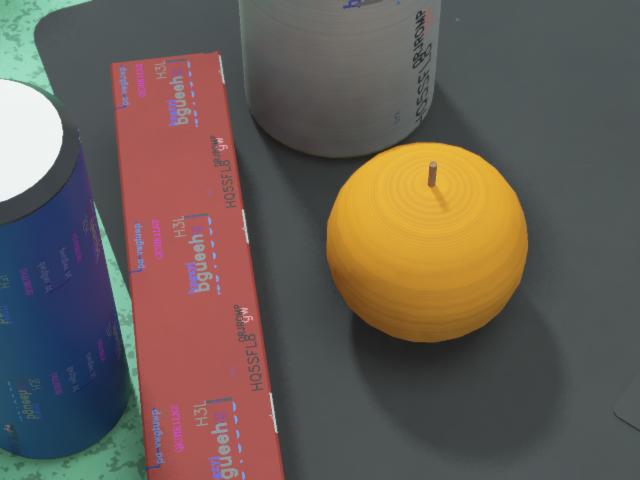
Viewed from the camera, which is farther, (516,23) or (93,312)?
(516,23)

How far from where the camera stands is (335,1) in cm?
48.8

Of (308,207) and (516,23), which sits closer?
(308,207)

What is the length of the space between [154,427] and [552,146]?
0.206m

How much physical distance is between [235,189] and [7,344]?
106 millimetres

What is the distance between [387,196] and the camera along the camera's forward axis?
471mm

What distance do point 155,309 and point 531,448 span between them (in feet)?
0.434

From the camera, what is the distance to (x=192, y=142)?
1.665ft

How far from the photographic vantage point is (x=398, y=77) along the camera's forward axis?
52.7 cm

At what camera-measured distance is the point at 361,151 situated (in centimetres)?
55.2

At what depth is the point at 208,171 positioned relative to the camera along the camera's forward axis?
50.0 centimetres

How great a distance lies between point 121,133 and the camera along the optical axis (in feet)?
1.674

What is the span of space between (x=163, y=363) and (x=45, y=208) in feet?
0.284

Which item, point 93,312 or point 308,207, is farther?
point 308,207

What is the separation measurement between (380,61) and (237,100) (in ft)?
0.269

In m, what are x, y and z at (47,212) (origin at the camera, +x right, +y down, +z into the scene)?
(-0.072, -0.007, 0.387)

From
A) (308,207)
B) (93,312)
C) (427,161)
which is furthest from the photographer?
(308,207)

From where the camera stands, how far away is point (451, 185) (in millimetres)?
471

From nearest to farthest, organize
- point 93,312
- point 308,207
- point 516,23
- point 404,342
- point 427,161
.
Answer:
point 93,312
point 427,161
point 404,342
point 308,207
point 516,23

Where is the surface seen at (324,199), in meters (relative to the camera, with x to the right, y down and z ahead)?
(0.002, -0.015, 0.547)

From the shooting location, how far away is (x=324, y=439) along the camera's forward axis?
487 mm

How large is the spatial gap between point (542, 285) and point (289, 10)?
0.133m

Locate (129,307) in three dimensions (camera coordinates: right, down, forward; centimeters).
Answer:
(-6.8, 2.4, 52.1)
